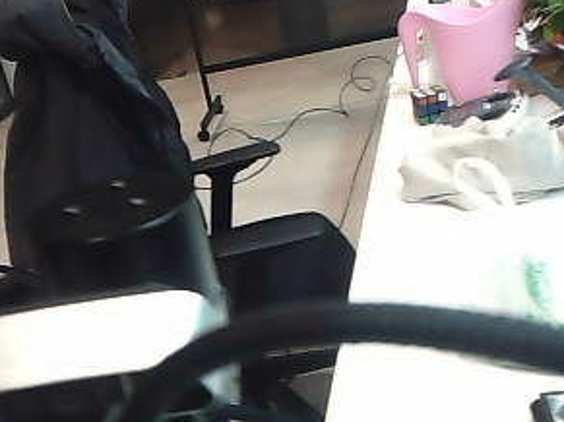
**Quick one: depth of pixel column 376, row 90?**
Approximately 463.4 centimeters.

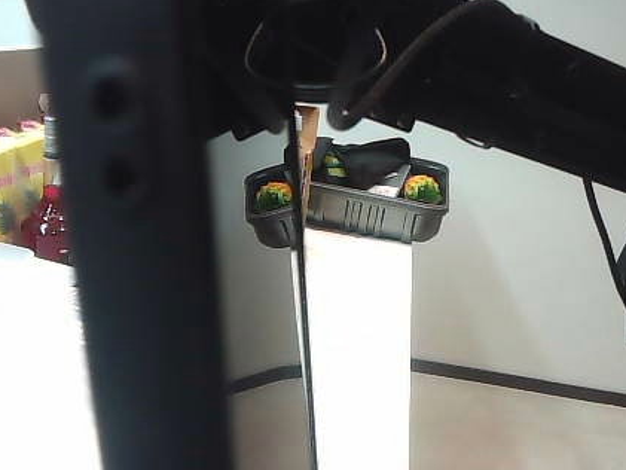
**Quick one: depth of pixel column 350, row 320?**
Approximately 111.2 centimeters.

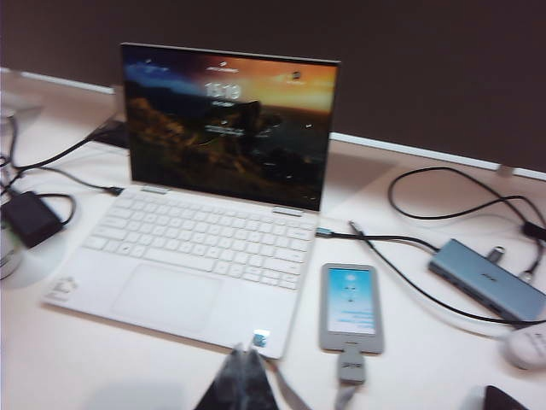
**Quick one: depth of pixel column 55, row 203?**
Approximately 58.1 centimeters.

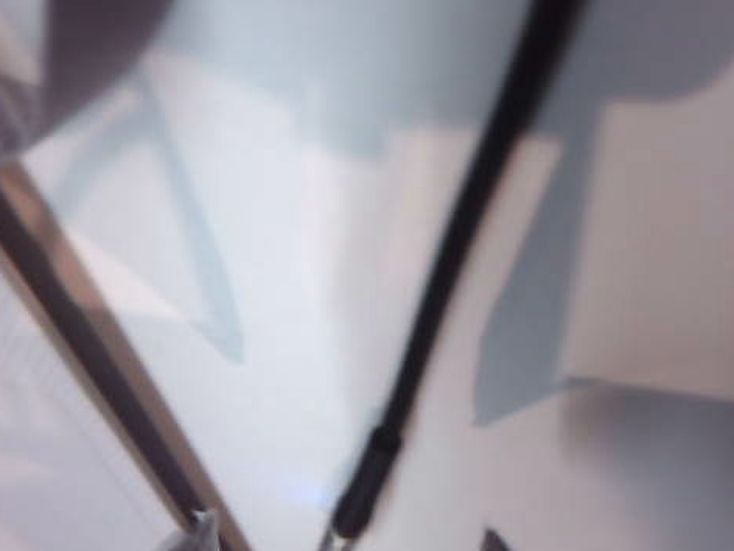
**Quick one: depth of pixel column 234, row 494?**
Approximately 15.3 centimeters.

